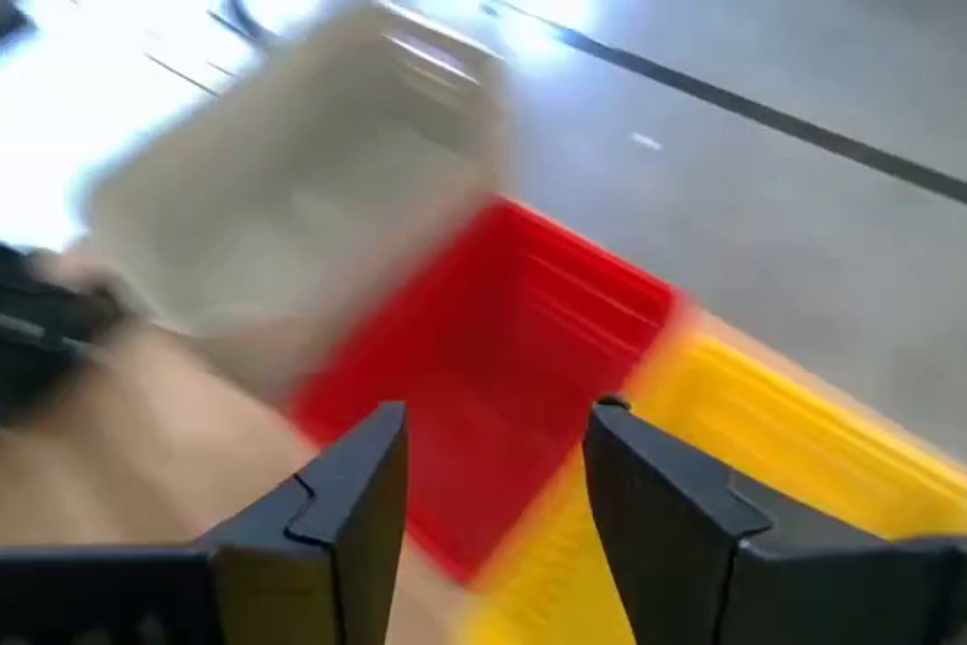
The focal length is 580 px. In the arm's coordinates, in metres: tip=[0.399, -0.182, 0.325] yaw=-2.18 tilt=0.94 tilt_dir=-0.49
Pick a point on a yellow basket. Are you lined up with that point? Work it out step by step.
Yellow basket: at (842, 463)
Where the gripper would land if lowered straight down: (530, 561)
Error right in the picture ≈ 0.128 m
Error up in the picture ≈ 0.037 m
Picture right, in the arm's axes = (cos(yaw), sin(yaw)) = (cos(-2.18), sin(-2.18)) = (-0.572, -0.820)
Picture up, in the arm's axes = (-sin(yaw), cos(yaw)) = (0.820, -0.572)
Move = error right × picture right + error up × picture up = 0.128 × (-0.572, -0.820) + 0.037 × (0.820, -0.572) = (-0.043, -0.126) m
Goal = tip + move = (0.399, -0.182) + (-0.043, -0.126) = (0.356, -0.308) m
Length of the move = √((-0.043)² + (-0.126)²) = 0.133 m
Lined up (within 0.02 m)? 0.133 ≥ 0.02, so no
